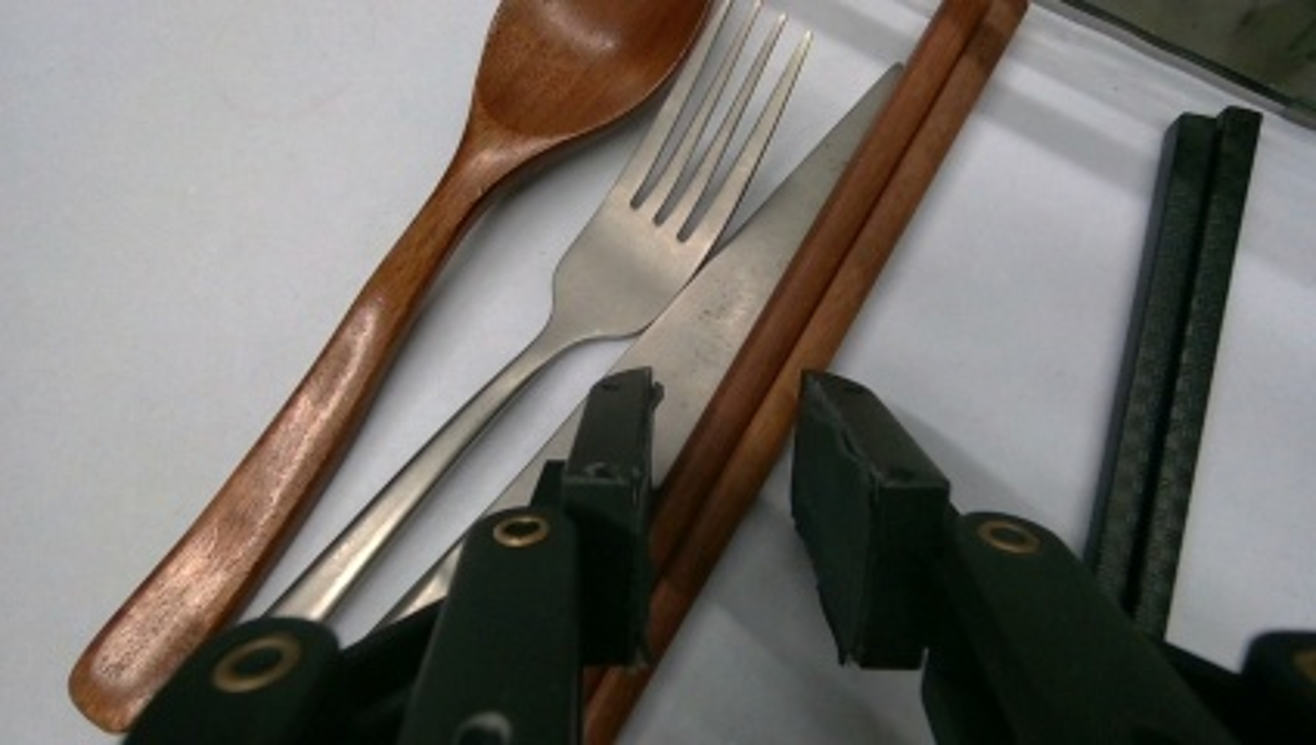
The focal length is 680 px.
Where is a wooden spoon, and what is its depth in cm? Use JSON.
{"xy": [581, 54], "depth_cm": 12.7}
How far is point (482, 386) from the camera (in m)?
0.122
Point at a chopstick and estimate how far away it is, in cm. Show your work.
Pixel: (734, 448)
Edges: (776, 294), (843, 333)
Size in pixels = sqrt((843 - 776)**2 + (333 - 294)**2) = 78 px
True size ~ 1.3 cm
Distance = focal length * true size / size in pixels = 680 * 1.3 / 78 = 11.3 cm
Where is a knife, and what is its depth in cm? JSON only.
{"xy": [693, 339], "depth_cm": 11.9}
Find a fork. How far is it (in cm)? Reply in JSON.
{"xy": [640, 246], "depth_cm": 12.5}
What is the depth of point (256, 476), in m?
0.114
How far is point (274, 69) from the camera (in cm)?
15.0
